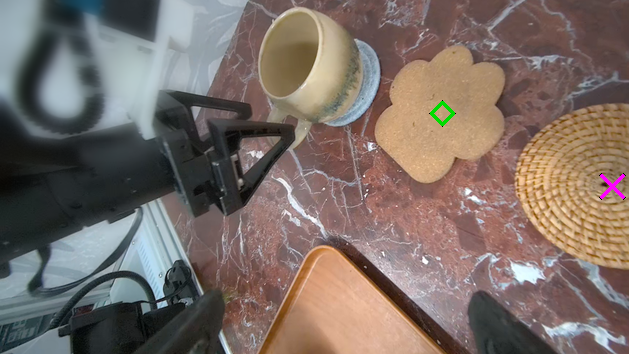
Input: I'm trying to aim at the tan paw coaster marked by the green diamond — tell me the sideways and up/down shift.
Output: Right by 0.099 m, then up by 0.017 m.
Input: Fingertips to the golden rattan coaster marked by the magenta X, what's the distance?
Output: 0.209 m.
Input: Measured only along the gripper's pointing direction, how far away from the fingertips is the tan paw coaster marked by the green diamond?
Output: 0.171 m.
